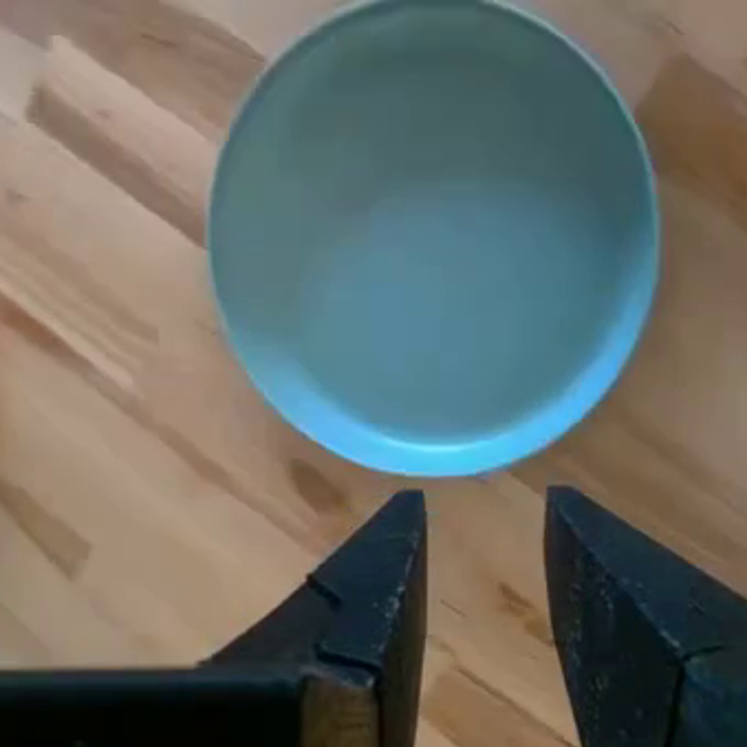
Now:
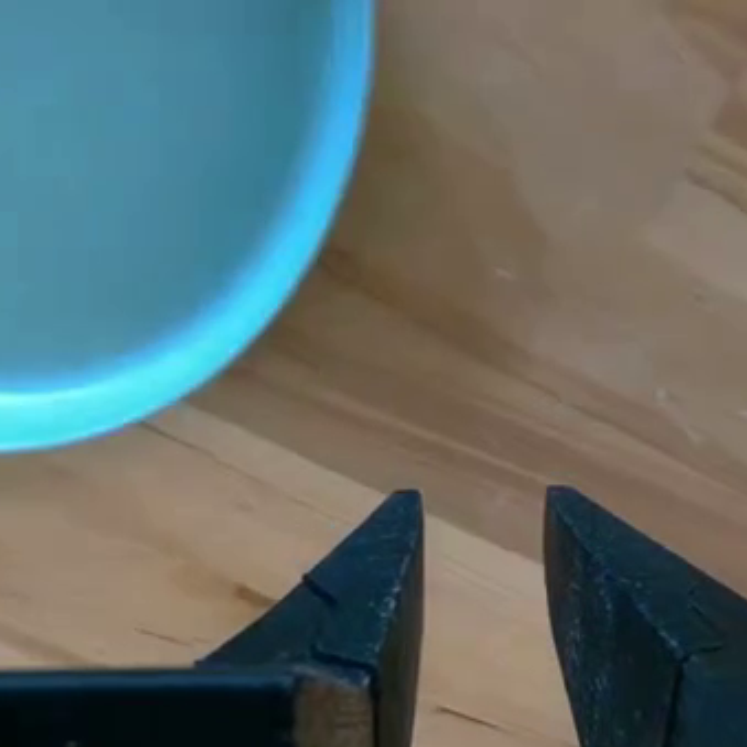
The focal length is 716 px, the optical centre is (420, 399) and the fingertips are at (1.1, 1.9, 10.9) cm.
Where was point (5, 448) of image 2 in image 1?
[401, 473]
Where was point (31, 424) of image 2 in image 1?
[416, 463]
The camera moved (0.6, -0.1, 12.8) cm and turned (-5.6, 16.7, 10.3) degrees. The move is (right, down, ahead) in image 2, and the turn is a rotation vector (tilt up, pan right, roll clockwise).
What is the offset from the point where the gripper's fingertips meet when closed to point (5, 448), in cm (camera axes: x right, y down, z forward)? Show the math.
In image 1: (401, 473)
Lens distortion: small
With the camera's turn undone = (401, 473) rotated by (5.6, -16.7, -10.3) degrees = (194, 426)
Disparity in x = 194 - 5 = 189 px
Pixels from centre = 194 - 420 = -226 px
Depth = (focal length * move right - pixels from centre * move ahead) / disparity = (716 * 0.6 - (-226) * 12.8) / 189 = (429.6 - (-2892.8)) / 189 = 3322.4 / 189 = 17.6 cm
Right of the camera = (x - centre x) * depth / focal length = (5 - 420) * 17.6 / 716 = -10.2 cm
Down from the camera = (y - centre y) * depth / focal length = (448 - 399) * 17.6 / 716 = 1.2 cm
From the fingertips = (right, down, depth) - fingertips = (-10.2, 1.2, 17.6) - (1.1, 1.9, 10.9) = (-11.3, -0.7, 6.7) cm
Between the fingers? no
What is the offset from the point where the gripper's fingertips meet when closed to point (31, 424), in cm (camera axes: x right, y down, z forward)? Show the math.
In image 1: (416, 463)
Lens distortion: small
With the camera's turn undone = (416, 463) rotated by (5.6, -16.7, -10.3) degrees = (208, 413)
Disparity in x = 208 - 31 = 177 px
Pixels from centre = 208 - 420 = -212 px
Depth = (focal length * move right - pixels from centre * move ahead) / disparity = (716 * 0.6 - (-212) * 12.8) / 177 = (429.6 - (-2713.6)) / 177 = 3143.2 / 177 = 17.8 cm
Right of the camera = (x - centre x) * depth / focal length = (31 - 420) * 17.8 / 716 = -9.7 cm
Down from the camera = (y - centre y) * depth / focal length = (424 - 399) * 17.8 / 716 = 0.6 cm
From the fingertips = (right, down, depth) - fingertips = (-9.7, 0.6, 17.8) - (1.1, 1.9, 10.9) = (-10.8, -1.3, 6.9) cm
Between the fingers? no
